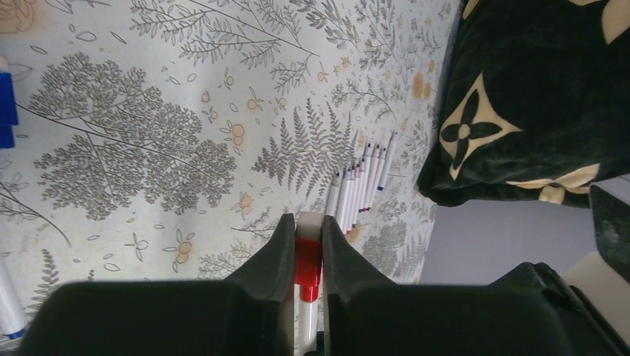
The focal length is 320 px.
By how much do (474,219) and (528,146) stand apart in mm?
246

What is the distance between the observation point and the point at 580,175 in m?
0.485

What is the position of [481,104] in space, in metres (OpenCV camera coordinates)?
(0.258, -0.120, 0.498)

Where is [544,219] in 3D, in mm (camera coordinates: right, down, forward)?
(441, 74, 611)

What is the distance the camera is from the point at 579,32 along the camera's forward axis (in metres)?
0.434

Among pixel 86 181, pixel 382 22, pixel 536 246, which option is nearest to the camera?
pixel 86 181

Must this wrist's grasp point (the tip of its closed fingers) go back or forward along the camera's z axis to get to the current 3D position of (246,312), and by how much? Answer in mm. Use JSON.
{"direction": "back", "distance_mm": 112}

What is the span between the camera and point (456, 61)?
542 millimetres

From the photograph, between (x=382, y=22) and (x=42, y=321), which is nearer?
(x=42, y=321)

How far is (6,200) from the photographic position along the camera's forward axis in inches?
6.02

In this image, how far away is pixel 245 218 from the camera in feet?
0.894

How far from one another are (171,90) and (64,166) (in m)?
0.073

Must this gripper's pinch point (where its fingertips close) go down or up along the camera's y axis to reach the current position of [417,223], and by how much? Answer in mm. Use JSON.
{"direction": "down", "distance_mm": 61}

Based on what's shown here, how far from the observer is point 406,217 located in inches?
21.85

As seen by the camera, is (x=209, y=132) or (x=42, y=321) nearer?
(x=42, y=321)

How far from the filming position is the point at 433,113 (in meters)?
0.553

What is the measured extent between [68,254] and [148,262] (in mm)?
47

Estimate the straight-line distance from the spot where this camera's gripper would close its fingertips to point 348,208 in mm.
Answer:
241

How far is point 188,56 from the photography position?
206mm

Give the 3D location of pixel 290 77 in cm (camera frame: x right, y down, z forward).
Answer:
(-2.3, -9.1, 28.0)

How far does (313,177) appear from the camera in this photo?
0.333m

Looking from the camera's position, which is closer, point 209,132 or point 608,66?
point 209,132

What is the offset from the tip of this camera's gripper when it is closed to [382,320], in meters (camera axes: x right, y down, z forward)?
(0.009, -0.005, -0.117)

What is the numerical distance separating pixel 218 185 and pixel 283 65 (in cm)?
11.5

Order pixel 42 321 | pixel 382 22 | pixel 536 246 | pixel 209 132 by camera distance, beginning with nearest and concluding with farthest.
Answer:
pixel 42 321
pixel 209 132
pixel 382 22
pixel 536 246

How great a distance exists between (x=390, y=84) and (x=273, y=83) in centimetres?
20.6

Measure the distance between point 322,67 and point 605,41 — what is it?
398 mm
